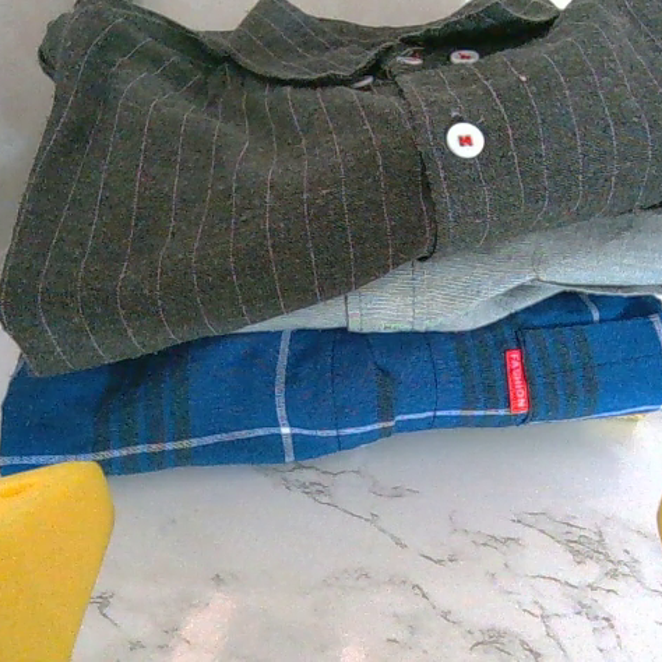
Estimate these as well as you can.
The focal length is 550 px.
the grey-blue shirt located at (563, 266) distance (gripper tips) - 0.137 metres.
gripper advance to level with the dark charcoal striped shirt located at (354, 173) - 0.099 metres.
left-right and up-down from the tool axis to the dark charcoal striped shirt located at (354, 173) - 0.010 metres to the left, 0.031 metres up.
